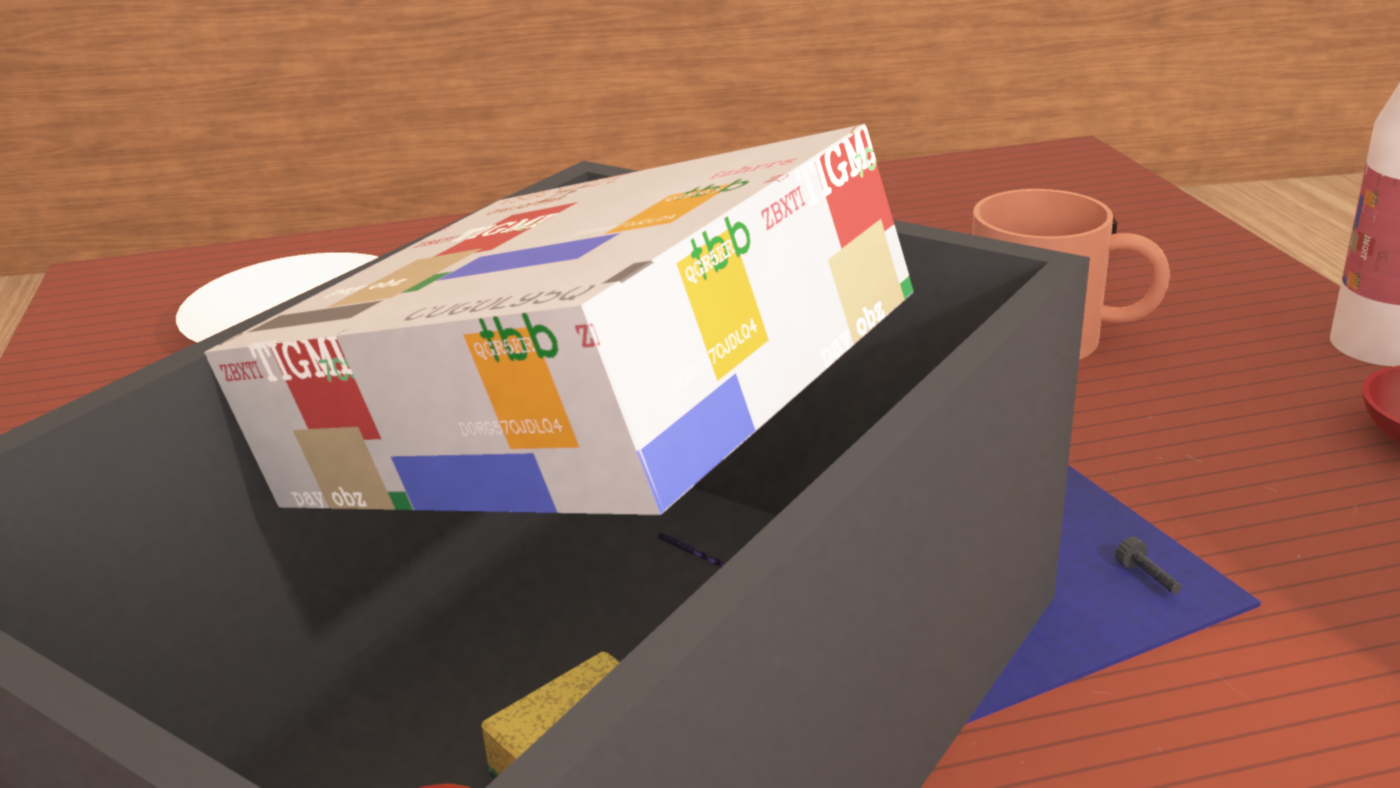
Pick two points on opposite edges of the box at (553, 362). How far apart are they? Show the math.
Physical size ≈ 25.4 cm
Opposite edges: (241, 428), (912, 288)
Apparent size = sqrt((912 - 241)^2 + (428 - 288)^2) = 685 px
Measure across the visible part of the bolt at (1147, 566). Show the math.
Physical size ≈ 3.5 cm
Opposite edges: (1120, 543), (1178, 591)
Apparent size = sqrt((1178 - 1120)^2 + (591 - 543)^2) = 75 px
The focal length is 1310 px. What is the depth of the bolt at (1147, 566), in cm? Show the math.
Depth = focal length * physical size / apparent size = 1310 * 3.5 / 75 = 61.1 cm
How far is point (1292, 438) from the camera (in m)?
0.72
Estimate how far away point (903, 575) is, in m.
0.43
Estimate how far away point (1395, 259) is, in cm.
75.7
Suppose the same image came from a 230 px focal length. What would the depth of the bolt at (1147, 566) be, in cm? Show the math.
Depth = focal length * physical size / apparent size = 230 * 3.5 / 75 = 10.7 cm
